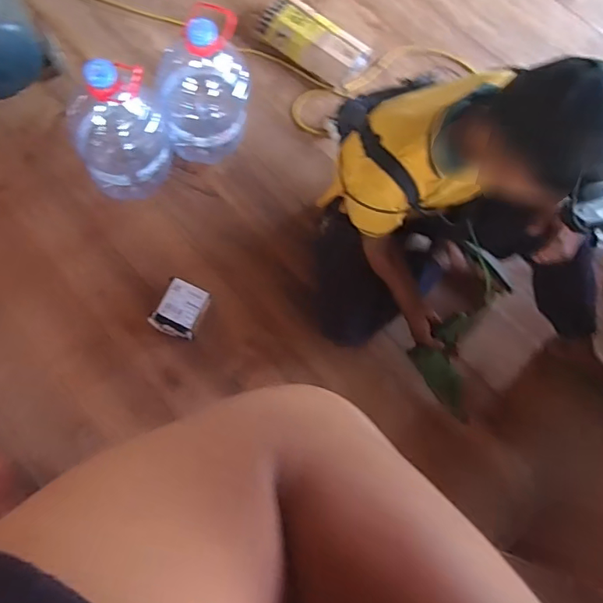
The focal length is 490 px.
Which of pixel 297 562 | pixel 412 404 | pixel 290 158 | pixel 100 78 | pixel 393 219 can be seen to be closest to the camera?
pixel 297 562

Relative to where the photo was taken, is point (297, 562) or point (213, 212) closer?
point (297, 562)

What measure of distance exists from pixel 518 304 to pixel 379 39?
3.330 feet

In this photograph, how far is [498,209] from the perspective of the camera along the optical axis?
4.070 feet

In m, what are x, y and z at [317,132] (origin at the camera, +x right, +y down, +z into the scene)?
(0.042, -0.535, 1.516)

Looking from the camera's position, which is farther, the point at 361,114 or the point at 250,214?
the point at 250,214

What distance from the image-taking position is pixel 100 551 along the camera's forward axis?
141mm

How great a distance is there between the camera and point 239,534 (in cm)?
15.9

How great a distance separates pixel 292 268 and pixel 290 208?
0.603 feet

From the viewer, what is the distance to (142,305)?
1356 millimetres

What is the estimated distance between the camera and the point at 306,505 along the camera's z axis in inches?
6.74

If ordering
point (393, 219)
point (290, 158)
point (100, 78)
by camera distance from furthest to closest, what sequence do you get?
point (290, 158) > point (393, 219) > point (100, 78)

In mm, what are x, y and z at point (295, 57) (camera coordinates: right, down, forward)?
(-26, -829, 1598)

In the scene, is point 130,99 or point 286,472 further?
point 130,99

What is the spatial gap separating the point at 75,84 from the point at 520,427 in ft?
5.534

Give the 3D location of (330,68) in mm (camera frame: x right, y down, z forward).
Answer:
(88, -764, 1563)

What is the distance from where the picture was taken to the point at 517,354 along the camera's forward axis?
1554 millimetres

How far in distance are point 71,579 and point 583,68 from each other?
0.887 m

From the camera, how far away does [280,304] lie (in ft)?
4.708

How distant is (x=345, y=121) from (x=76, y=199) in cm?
81.0

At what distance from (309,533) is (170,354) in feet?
4.235

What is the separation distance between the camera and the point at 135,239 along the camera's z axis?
54.82 inches

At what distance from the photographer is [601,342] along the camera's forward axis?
1.626 meters
